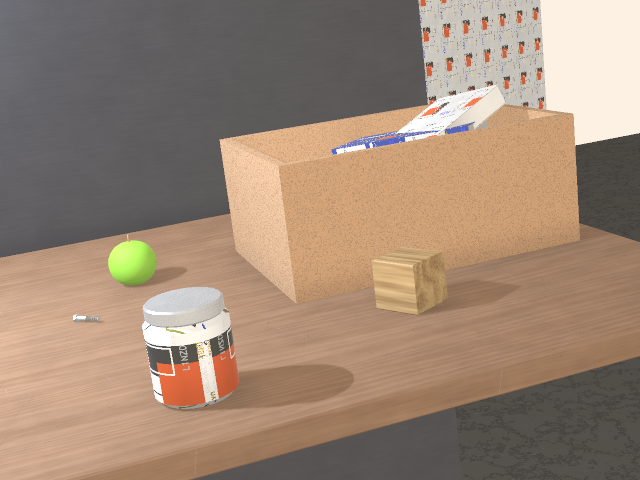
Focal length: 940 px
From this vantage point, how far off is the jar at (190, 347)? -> Estimated at 858 mm.
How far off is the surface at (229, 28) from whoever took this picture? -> That's 1607 mm.
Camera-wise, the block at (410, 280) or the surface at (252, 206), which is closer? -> The block at (410, 280), it seems.
